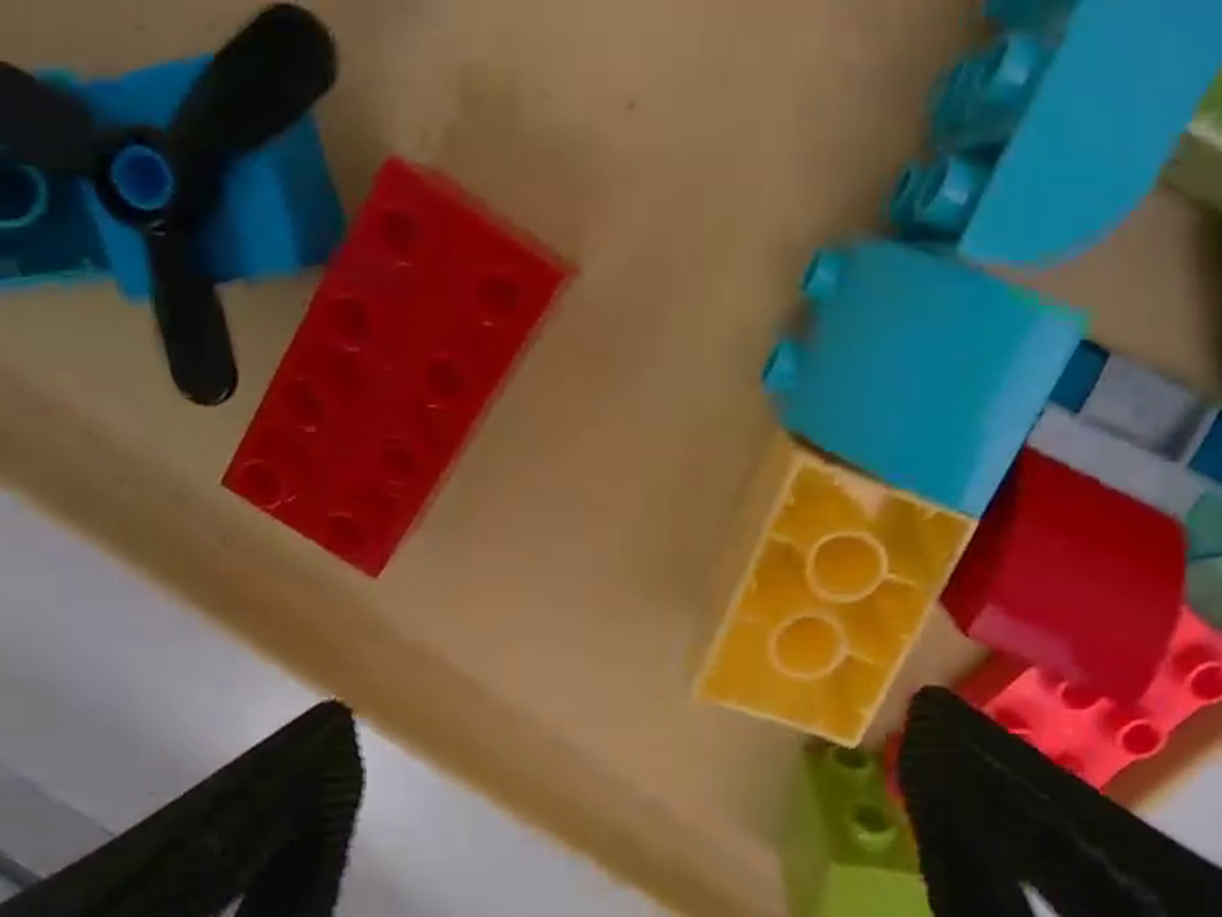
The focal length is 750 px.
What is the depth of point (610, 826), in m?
0.176
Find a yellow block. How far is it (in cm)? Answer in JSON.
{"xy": [841, 589], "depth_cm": 13.0}
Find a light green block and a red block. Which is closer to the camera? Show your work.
Light green block: pixel (852, 831), depth ≈ 14.7 cm
Red block: pixel (398, 365), depth ≈ 12.3 cm
Depths: 12.3 < 14.7
Closer: red block
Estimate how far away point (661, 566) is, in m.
0.156
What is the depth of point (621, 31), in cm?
12.7
